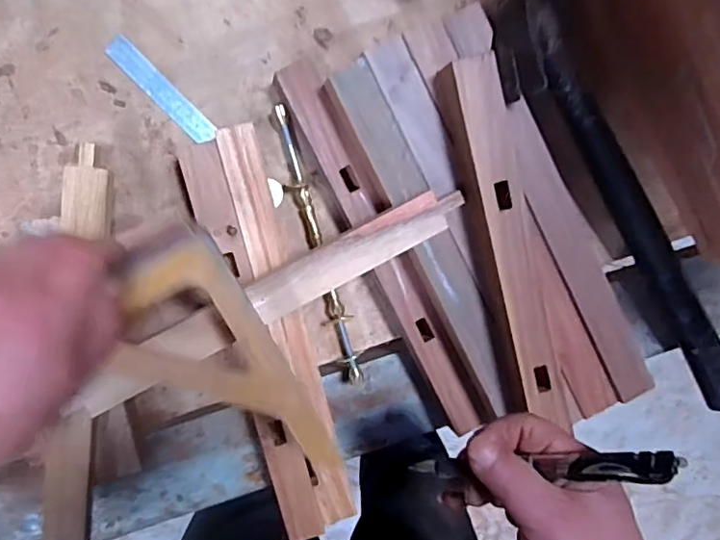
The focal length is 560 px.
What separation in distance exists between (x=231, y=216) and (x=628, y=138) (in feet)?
1.14

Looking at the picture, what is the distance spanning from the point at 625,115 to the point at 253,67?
313mm

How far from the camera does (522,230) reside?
406 millimetres

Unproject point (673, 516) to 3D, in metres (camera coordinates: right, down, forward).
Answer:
(0.717, 0.569, 1.350)

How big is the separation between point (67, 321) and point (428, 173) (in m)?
0.26

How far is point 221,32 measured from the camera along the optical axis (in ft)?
1.44

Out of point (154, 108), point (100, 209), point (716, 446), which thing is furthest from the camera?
point (716, 446)

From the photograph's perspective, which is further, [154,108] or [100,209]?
[154,108]

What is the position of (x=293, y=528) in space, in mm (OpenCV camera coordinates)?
(-55, 210, 447)

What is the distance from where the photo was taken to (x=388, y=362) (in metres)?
0.49

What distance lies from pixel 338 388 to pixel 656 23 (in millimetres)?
365

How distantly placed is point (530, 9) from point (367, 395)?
0.32 meters

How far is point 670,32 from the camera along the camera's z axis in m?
0.42

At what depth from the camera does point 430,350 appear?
18.27 inches

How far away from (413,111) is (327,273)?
13.4 centimetres

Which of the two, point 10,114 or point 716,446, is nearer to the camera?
point 10,114

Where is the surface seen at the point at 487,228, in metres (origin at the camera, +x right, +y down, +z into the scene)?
(0.087, -0.029, 0.400)

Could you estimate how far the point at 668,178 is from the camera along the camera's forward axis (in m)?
0.50

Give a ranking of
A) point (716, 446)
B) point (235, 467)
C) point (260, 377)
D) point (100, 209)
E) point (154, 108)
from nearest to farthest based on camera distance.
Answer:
point (260, 377)
point (100, 209)
point (154, 108)
point (235, 467)
point (716, 446)

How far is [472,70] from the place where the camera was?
1.281 ft

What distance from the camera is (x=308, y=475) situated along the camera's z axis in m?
0.45

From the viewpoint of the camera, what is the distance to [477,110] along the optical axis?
39.1 cm

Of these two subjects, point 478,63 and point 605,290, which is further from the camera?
point 605,290
